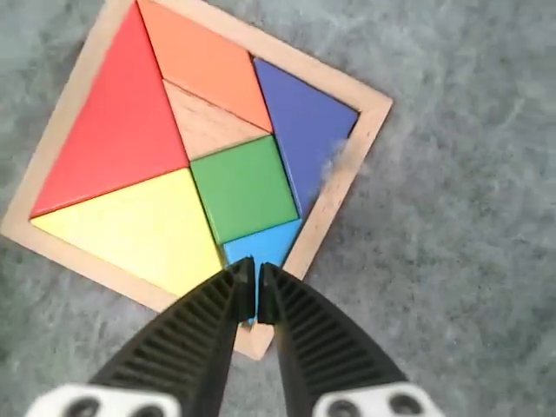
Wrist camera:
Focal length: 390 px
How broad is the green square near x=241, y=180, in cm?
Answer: My estimate is 3.6 centimetres.
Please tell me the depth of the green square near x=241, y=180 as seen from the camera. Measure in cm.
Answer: The depth is 16.2 centimetres.
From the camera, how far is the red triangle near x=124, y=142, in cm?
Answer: The depth is 16.6 centimetres.
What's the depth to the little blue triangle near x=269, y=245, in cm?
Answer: 16.2 centimetres.
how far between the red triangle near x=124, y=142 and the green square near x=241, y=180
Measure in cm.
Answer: It comes to 5.3 centimetres.
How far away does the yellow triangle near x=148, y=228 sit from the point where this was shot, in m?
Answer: Looks like 0.164 metres.
